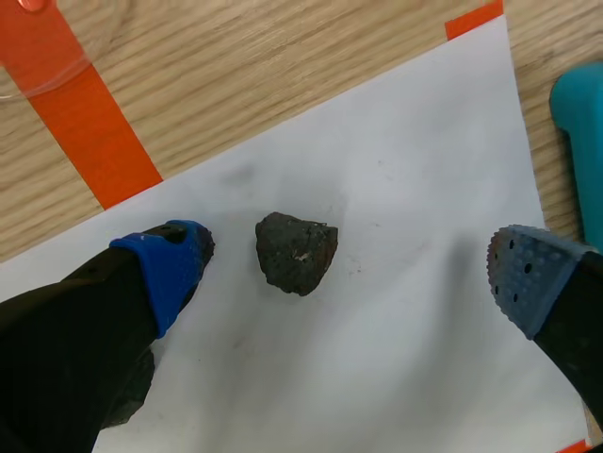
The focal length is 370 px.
the dark mineral near x=296, y=249 width across = 2.3 cm
the white paper camera depth = 15.0 cm
sensor-to-dark mineral near x=296, y=249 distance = 10.8 cm
